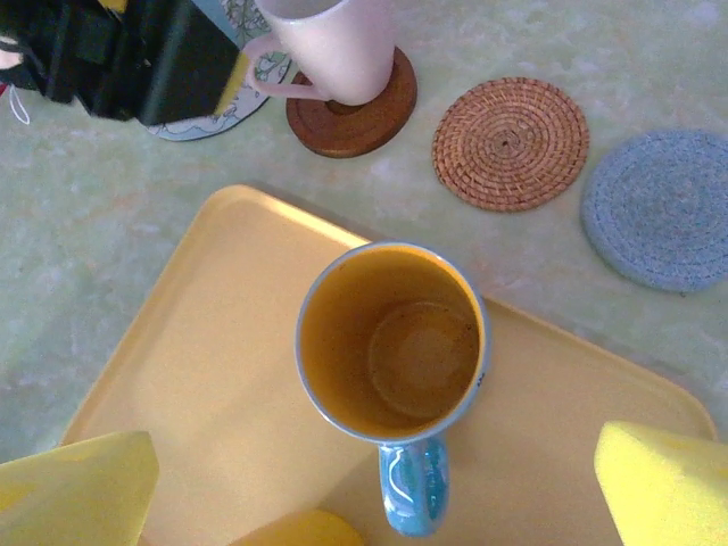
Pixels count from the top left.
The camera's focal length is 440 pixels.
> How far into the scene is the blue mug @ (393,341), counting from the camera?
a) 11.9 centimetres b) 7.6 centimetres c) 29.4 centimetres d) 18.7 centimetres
c) 29.4 centimetres
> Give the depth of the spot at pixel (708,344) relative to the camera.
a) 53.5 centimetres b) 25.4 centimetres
b) 25.4 centimetres
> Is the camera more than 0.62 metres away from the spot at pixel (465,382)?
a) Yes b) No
b) No
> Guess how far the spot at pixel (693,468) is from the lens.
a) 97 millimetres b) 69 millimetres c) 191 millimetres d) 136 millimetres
b) 69 millimetres
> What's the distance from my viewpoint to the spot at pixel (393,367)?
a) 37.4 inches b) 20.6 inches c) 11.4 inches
c) 11.4 inches
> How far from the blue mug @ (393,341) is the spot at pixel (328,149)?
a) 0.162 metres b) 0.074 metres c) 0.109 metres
a) 0.162 metres
